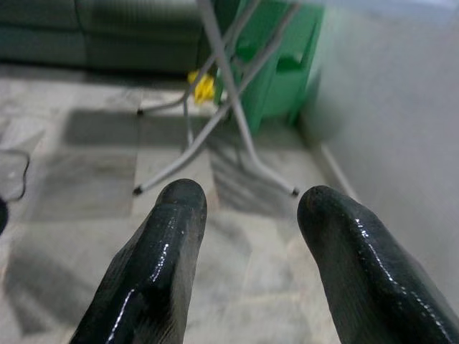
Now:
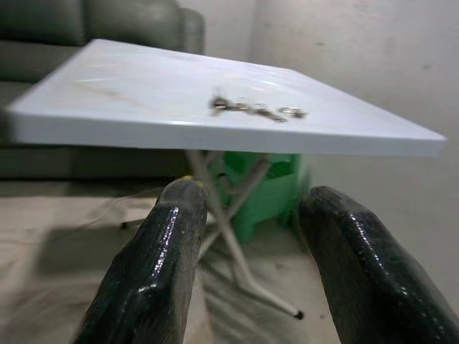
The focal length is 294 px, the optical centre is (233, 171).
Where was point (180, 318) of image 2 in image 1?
on the gripper
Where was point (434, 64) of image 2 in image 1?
out of view
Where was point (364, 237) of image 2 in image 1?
on the gripper
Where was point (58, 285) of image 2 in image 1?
[85, 153]
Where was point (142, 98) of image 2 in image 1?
out of view
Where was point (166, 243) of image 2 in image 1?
on the gripper
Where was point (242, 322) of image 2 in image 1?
[245, 194]
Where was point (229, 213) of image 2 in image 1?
[241, 88]
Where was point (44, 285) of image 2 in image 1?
[73, 152]
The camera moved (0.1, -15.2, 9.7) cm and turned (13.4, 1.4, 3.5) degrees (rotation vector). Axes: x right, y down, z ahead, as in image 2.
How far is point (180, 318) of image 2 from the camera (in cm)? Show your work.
Same point in image 1: it moves with the camera, so can't triangulate
Depth by eye ≈ 6.8 cm
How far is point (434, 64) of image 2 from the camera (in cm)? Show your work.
Same point in image 1: out of view, so can't triangulate
Depth by eye ≈ 80.2 cm
